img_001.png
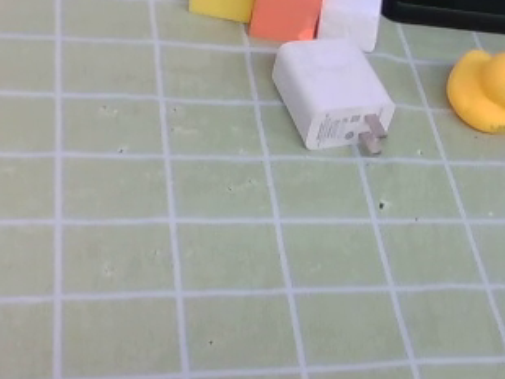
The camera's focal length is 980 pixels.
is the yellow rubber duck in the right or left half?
right
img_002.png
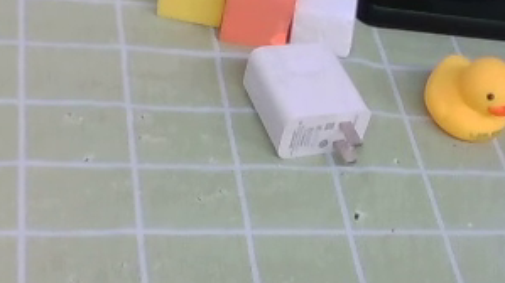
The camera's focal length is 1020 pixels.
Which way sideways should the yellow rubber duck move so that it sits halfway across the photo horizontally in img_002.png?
left
